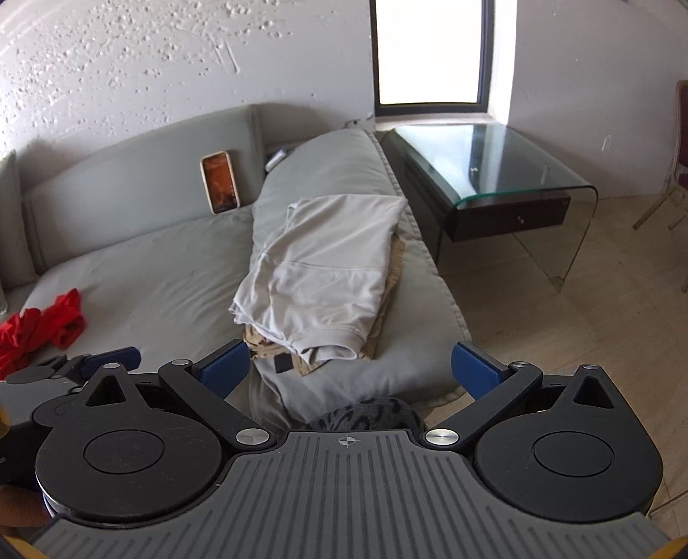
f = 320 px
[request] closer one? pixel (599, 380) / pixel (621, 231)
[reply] pixel (599, 380)
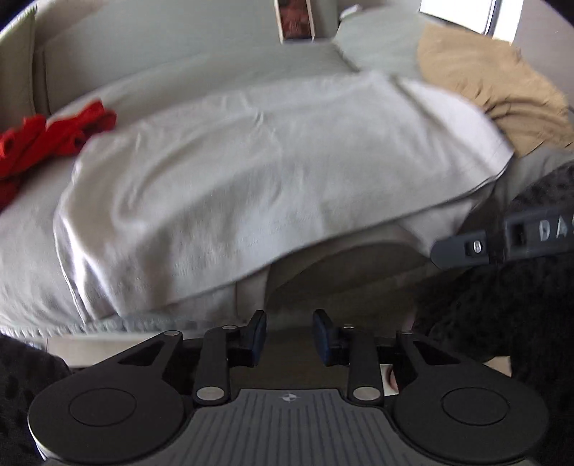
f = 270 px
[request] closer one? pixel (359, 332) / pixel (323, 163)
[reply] pixel (359, 332)
